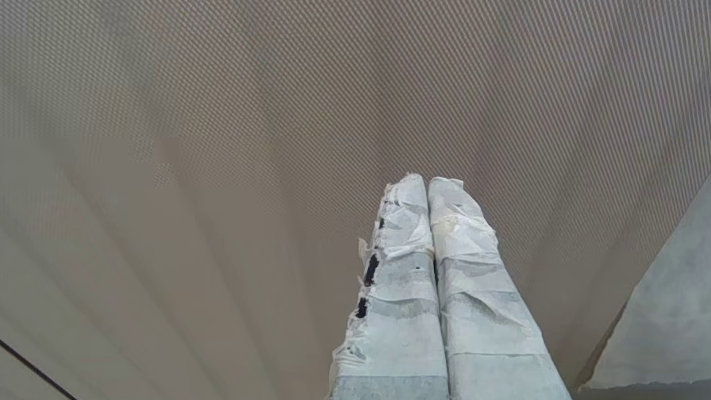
[request] Could you estimate how far the point at <297, 351> is from the camera in cm?
[reply] 37.1 centimeters
[request] Could you estimate how far the point at <264, 274> is from the camera in cm?
[reply] 29.8 centimeters
[request] Could you estimate how far the point at <225, 149> is from the camera in cm?
[reply] 22.8 centimeters
[request] Could you estimate how far the point at <270, 385> is from the camera in cm?
[reply] 41.2 centimeters
[request] Could you estimate how far the point at <76, 206> is from the camera in cm?
[reply] 25.2 centimeters
